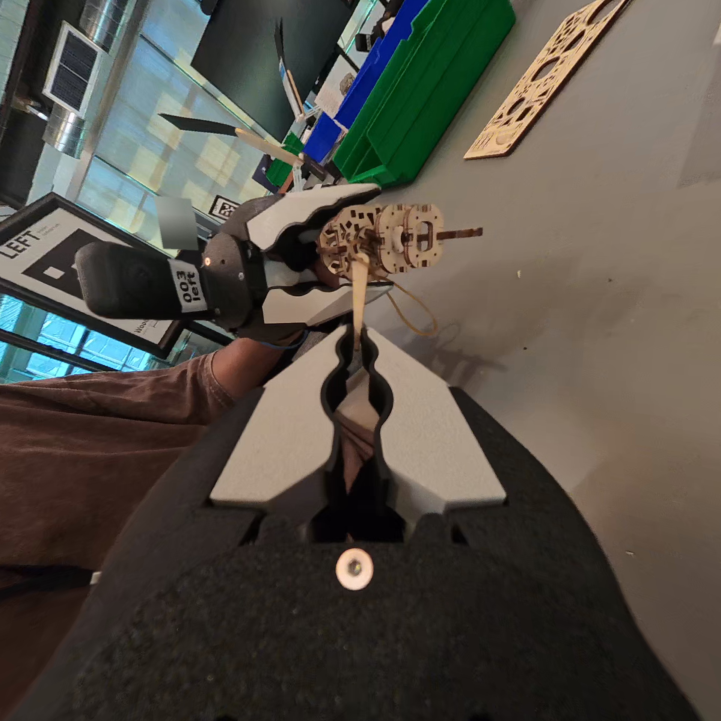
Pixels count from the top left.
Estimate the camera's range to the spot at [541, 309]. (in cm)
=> 20.9 centimetres
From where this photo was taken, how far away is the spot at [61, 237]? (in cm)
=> 56.1 centimetres
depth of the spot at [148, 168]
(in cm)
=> 428.3 centimetres
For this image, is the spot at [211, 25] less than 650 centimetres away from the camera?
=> yes
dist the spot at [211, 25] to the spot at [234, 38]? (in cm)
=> 20.5 centimetres
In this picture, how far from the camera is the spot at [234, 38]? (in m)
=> 2.825 metres
